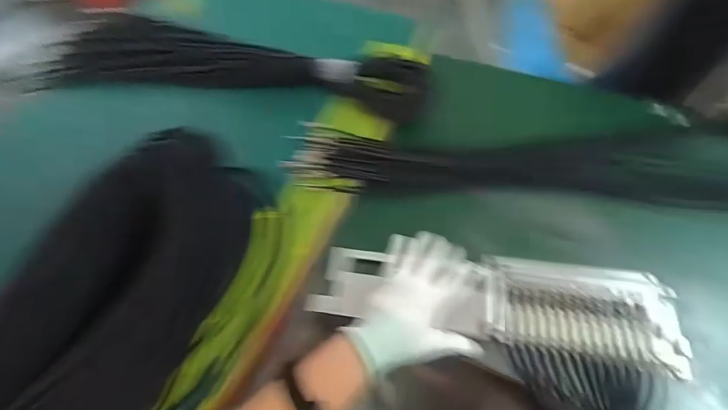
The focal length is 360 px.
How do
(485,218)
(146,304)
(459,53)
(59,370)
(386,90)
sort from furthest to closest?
1. (459,53)
2. (386,90)
3. (485,218)
4. (146,304)
5. (59,370)

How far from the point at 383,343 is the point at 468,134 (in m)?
0.45

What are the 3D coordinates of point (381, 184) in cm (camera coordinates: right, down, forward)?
(2.5, -3.0, 53.8)

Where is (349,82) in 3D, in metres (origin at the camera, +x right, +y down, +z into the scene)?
(-0.025, -0.214, 0.638)

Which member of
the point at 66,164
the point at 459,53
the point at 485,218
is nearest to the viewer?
the point at 485,218

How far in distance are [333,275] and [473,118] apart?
41.2cm

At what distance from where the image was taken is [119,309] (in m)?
0.39

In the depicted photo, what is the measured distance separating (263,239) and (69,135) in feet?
2.41

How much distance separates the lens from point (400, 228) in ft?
1.75

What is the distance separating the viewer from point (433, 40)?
6.312 feet

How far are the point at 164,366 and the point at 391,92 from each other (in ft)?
1.70

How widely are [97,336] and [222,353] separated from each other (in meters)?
0.12

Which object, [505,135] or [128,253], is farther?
[505,135]

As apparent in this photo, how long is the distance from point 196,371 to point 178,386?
0.85 inches

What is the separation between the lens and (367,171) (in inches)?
21.09

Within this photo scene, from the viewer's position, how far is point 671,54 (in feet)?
2.12

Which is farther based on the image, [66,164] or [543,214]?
[66,164]

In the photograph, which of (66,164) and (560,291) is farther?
(66,164)

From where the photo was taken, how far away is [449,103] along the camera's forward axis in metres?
0.69

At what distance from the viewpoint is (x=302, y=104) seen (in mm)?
627

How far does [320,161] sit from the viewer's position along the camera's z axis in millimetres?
521

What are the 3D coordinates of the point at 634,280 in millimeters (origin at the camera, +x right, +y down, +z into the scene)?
(334, 94, 450)

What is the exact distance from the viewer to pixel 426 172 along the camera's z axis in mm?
545
